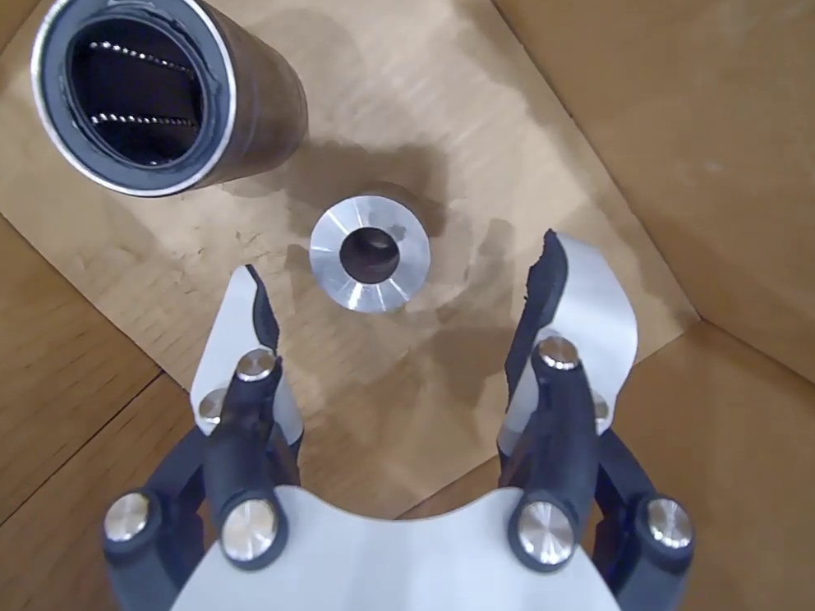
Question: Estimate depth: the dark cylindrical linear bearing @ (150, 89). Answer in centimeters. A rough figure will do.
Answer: 11cm or so.

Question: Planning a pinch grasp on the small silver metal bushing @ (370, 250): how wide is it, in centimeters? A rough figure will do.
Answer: Maybe 4cm.

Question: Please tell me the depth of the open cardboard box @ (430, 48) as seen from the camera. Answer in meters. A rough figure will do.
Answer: Its depth is about 0.15m.

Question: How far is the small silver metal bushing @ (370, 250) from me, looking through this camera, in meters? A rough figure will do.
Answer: 0.13m.

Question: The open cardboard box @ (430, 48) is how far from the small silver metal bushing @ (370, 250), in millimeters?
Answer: Around 83mm.

